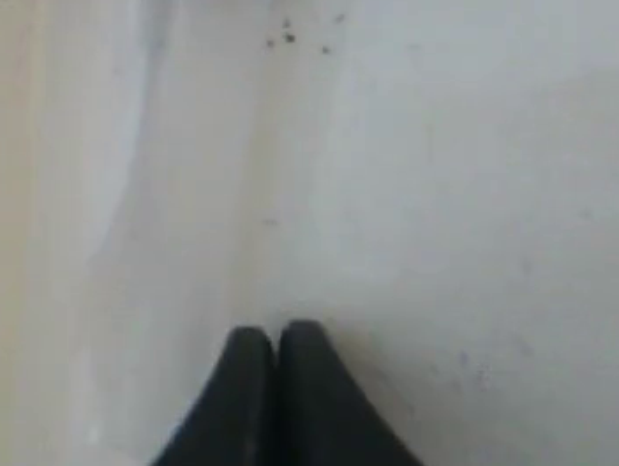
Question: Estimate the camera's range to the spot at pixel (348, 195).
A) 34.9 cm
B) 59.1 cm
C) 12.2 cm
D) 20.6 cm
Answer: C)

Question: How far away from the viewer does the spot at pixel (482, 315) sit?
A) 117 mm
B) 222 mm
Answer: A)

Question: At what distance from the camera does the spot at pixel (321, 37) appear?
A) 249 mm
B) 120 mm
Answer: B)

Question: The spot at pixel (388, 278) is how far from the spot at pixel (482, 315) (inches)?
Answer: 0.5 in

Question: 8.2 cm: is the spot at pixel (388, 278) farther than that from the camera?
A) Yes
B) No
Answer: A)

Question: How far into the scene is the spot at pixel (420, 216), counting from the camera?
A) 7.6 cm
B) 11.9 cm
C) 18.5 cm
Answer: B)

